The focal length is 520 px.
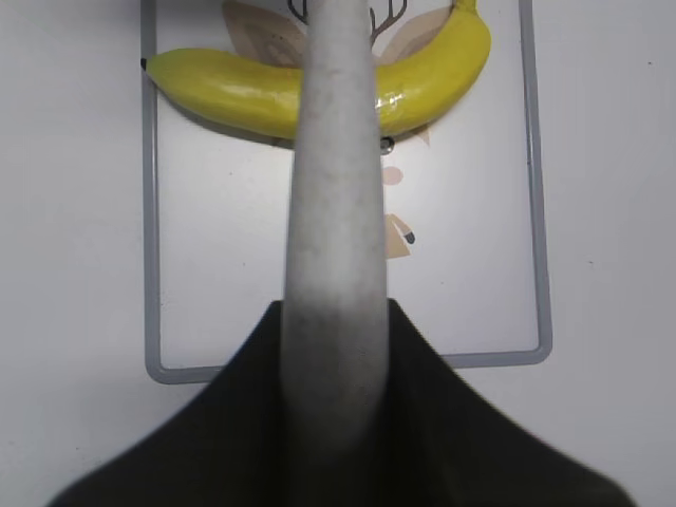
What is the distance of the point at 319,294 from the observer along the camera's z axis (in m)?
0.082

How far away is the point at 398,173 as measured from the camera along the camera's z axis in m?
0.292

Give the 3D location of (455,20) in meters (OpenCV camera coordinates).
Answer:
(0.062, -0.114, 0.278)

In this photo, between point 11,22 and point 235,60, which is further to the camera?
point 11,22

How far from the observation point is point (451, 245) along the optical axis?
0.956 ft

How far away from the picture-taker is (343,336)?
8.2 centimetres

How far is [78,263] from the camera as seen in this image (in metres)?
0.282

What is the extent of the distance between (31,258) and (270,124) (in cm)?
14.9

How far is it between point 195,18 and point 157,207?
0.351 feet

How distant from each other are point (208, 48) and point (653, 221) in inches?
10.73

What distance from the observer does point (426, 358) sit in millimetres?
91

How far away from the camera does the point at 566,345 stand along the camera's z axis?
11.71 inches

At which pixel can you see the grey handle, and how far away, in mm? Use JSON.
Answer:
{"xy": [335, 200], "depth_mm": 85}

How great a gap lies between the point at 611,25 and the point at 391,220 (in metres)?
0.174

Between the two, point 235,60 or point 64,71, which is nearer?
point 235,60

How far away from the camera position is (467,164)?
11.60 inches

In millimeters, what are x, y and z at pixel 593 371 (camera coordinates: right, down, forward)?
(144, 78, 298)
